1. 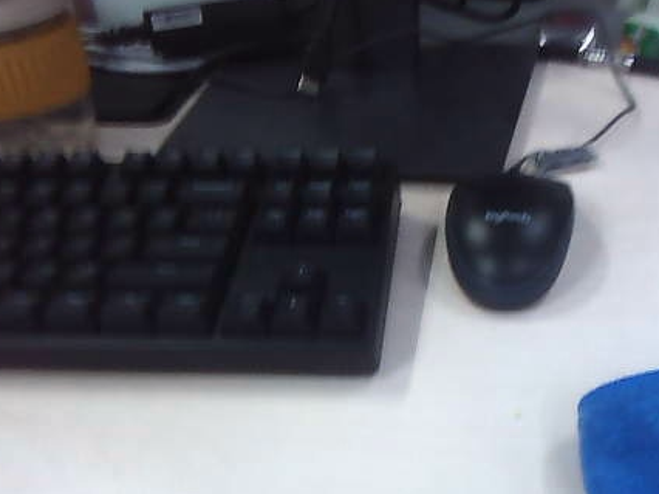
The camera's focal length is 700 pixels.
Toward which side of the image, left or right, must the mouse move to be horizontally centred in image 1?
Left.
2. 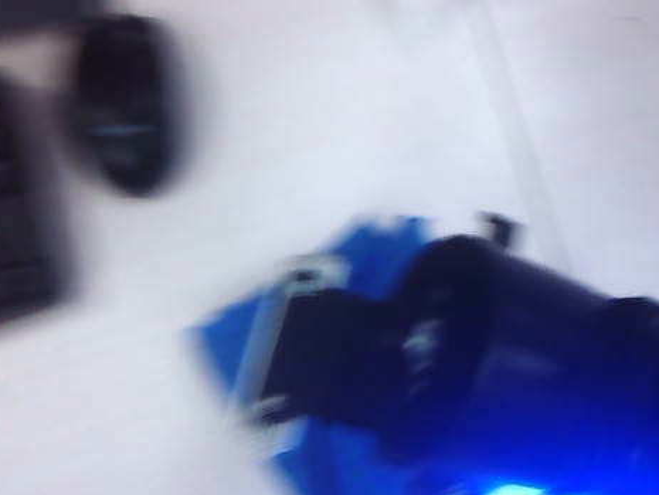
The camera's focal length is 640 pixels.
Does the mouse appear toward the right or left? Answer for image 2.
Left.
